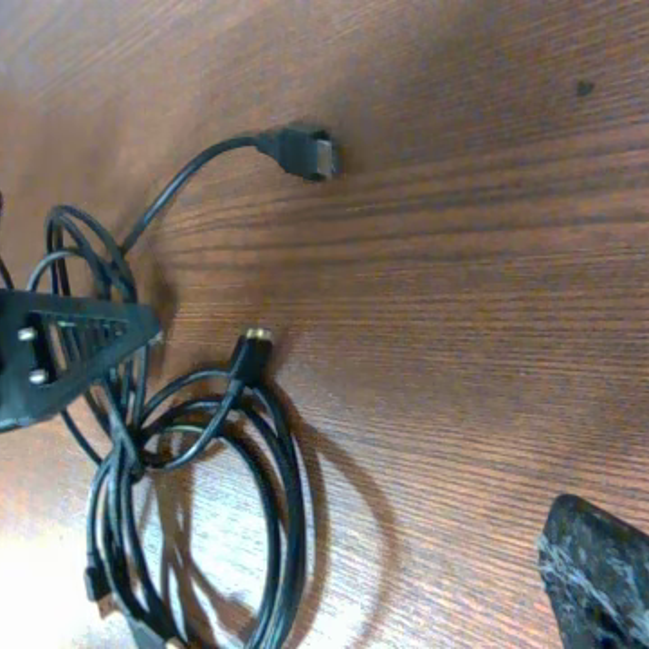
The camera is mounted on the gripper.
How far should the end effector advance along its axis to be level with the small plug located at x=253, y=345 (cm)? Tell me briefly.

The small plug located at x=253, y=345: 16.6 cm.

